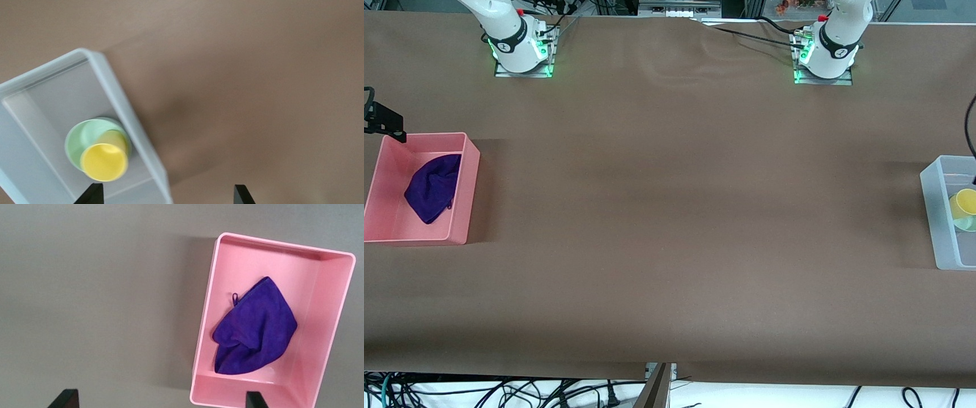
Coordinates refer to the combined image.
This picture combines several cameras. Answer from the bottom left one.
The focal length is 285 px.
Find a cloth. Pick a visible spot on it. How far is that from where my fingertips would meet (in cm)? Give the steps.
Where the fingertips would meet: pixel (165, 397), depth ≈ 16.4 cm
Cloth: pixel (256, 328), depth ≈ 57.9 cm
Forward = object depth - fingertip depth = 57.9 - 16.4 = 41.5 cm
Right of the fingertips ≈ 15.7 cm
Down from the fingertips ≈ 1.0 cm
Straight-line distance = √(forward² + right² + down²) = √(41.5² + 15.7² + 1.0²) = 44.4 cm
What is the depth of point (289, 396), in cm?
59.4
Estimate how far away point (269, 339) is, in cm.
57.6
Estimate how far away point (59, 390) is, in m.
0.63
